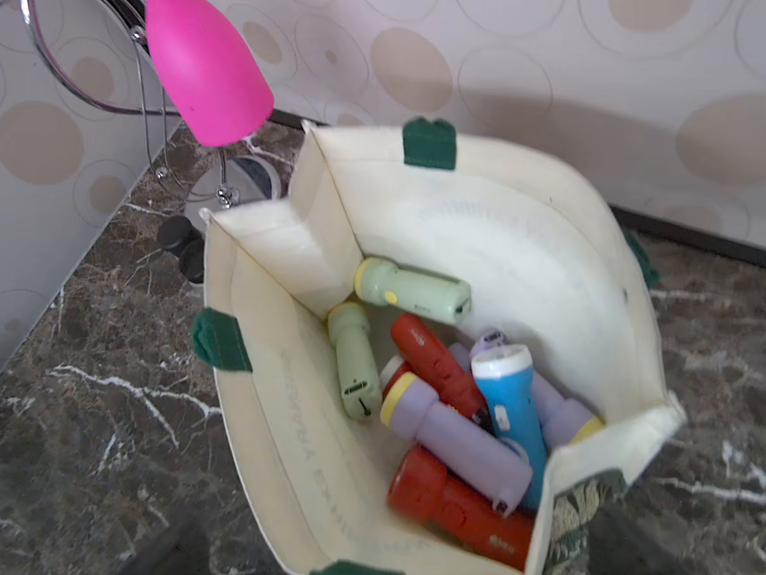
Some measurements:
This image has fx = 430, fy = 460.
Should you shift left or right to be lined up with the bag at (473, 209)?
right
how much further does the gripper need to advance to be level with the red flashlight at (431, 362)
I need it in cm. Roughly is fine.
around 26 centimetres
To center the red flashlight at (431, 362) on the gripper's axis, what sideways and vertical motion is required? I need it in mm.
right by 28 millimetres / down by 142 millimetres
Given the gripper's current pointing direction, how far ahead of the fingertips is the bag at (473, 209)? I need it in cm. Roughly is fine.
around 26 centimetres
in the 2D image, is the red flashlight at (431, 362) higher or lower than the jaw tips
higher
